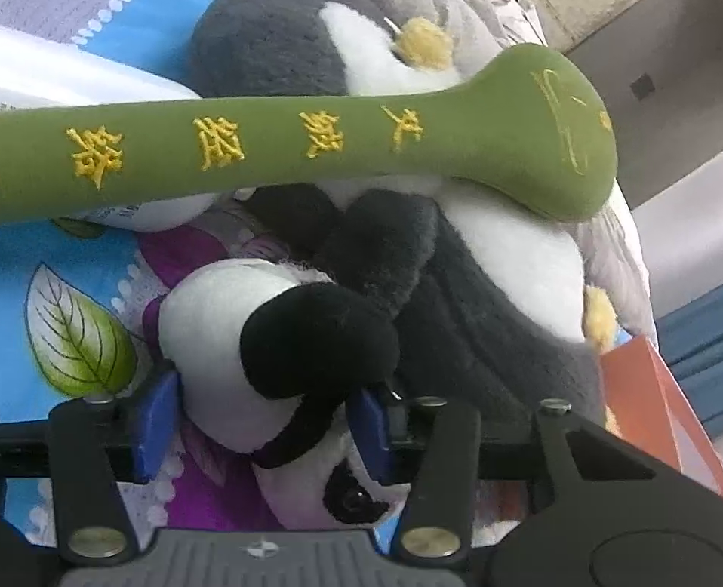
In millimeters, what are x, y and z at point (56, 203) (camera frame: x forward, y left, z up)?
(131, 79, 23)

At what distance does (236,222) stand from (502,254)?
122 mm

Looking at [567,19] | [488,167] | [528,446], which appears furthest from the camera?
[567,19]

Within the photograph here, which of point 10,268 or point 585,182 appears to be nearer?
point 10,268

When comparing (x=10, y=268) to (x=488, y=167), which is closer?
(x=10, y=268)

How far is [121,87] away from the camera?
0.16 metres

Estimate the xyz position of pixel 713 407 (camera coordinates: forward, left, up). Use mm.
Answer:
(1952, -1455, -487)

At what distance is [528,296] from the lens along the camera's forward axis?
0.838ft

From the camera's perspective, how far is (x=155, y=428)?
0.10m

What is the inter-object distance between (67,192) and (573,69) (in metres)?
0.27

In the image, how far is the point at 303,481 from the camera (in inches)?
5.90

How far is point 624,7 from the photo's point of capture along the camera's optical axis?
165.0 centimetres

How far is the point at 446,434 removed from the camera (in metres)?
0.10

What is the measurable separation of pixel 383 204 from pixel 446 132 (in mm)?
39

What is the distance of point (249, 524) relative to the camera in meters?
0.19

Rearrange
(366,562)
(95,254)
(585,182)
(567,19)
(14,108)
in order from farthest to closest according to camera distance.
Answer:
(567,19)
(585,182)
(95,254)
(14,108)
(366,562)

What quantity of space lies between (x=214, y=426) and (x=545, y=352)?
16.2 centimetres

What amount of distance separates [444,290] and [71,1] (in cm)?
22.3

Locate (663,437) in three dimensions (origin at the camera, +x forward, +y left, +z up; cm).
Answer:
(27.9, -17.2, -8.3)

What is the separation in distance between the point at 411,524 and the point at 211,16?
0.24m

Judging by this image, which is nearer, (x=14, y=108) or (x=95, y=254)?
(x=14, y=108)

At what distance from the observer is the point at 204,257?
228mm

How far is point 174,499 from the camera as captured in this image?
0.17 metres
